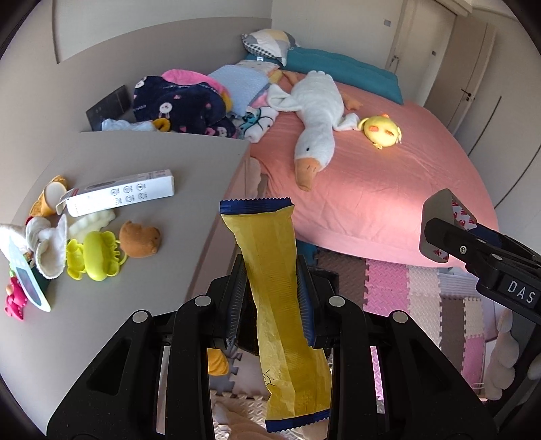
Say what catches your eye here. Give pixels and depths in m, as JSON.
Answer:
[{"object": "yellow wrapper", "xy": [276, 294], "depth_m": 0.101}, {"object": "white goose plush", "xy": [316, 125], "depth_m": 0.728}, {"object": "yellow chick plush", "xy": [380, 130], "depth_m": 0.830}, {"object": "brown plush", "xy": [140, 238], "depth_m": 0.180}, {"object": "yellow toy", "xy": [96, 260], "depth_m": 0.157}, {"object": "pink bed", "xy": [389, 189], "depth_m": 0.727}]

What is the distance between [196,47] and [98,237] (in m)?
1.039

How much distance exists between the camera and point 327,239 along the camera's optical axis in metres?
0.939

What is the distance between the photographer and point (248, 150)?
32.5cm

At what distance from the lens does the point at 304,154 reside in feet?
2.176

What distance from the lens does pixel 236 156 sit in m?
0.298

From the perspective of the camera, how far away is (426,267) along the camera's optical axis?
3.345 ft

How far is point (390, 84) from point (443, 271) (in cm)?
156.0

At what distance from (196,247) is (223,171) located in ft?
0.381

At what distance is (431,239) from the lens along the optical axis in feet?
0.381

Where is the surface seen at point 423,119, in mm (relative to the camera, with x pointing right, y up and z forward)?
(1303, 818, 1294)

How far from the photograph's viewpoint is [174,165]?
0.279 m

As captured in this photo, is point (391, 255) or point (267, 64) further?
point (267, 64)

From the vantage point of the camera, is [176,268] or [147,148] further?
[147,148]

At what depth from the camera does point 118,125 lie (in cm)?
43.8

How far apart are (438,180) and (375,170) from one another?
42.6 centimetres

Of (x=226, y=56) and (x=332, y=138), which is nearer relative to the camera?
(x=332, y=138)

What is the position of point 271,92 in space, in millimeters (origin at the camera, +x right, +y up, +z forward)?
(1, 568, 850)
